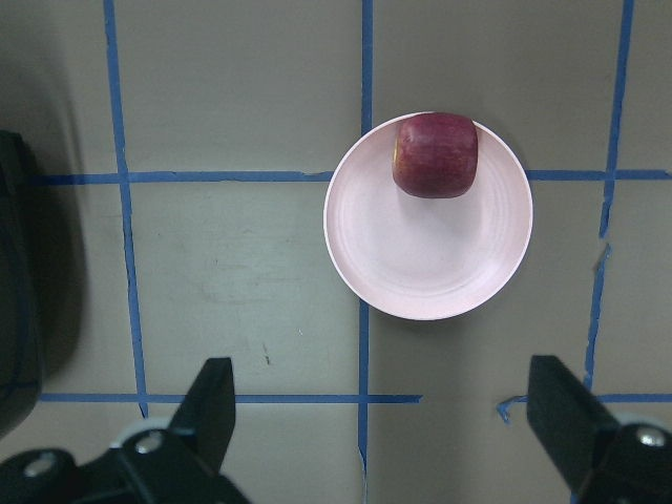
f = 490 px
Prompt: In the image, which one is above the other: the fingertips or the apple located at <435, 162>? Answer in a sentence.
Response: The apple located at <435, 162> appears above the fingertips in the image.

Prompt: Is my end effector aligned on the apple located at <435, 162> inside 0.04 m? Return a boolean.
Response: False

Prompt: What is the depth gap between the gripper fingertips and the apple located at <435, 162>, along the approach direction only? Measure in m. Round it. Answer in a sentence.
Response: The along-axis distance from the fingertips to the apple located at <435, 162> works out to 0.26 m.

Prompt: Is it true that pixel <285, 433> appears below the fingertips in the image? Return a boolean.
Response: True.

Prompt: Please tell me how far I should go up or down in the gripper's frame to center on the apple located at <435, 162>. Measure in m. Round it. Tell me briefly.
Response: Shift 0.06 m up.

